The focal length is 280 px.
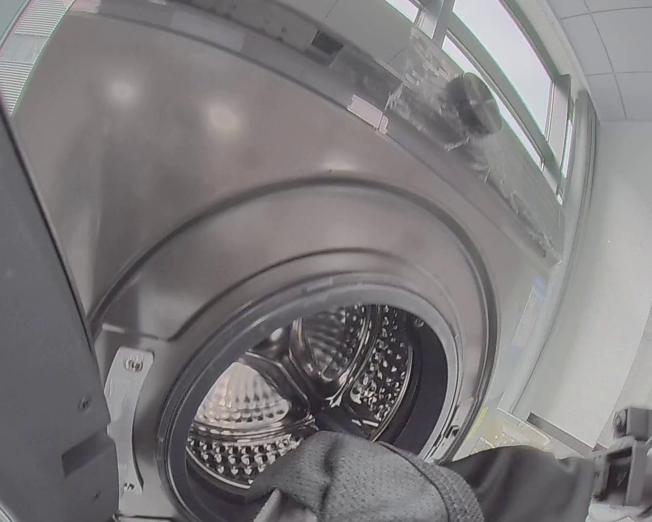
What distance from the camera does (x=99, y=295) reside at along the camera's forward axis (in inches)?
5.06

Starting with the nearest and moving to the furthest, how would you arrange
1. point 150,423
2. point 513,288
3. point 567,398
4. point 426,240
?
1. point 150,423
2. point 426,240
3. point 513,288
4. point 567,398

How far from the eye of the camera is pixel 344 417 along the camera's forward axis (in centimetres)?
53.6

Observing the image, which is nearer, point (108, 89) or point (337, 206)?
point (108, 89)

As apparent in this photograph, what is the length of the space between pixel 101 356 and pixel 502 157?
376 millimetres

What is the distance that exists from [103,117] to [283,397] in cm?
54.7

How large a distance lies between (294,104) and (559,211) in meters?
0.412

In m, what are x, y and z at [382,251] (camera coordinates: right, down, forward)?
(0.044, -0.008, 0.215)

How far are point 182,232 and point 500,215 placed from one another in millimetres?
288

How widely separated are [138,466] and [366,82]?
0.323 metres

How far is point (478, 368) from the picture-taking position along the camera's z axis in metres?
0.310

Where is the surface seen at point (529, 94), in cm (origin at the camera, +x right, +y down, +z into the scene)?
(143.8, -124.5, 157.6)

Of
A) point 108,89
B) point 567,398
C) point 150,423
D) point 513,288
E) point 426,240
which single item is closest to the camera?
point 108,89

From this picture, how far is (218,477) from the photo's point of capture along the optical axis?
24.3 cm

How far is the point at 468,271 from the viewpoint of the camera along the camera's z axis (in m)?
0.264

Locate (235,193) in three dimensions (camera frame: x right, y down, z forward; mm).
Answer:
(-52, -40, 156)

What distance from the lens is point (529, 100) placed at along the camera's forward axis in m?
1.581

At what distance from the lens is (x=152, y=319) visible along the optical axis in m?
0.147

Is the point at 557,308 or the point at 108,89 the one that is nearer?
the point at 108,89

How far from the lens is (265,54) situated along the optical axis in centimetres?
14.6

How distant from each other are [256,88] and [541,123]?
2511mm

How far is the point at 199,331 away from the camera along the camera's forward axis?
0.523 ft

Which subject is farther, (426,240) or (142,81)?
(426,240)
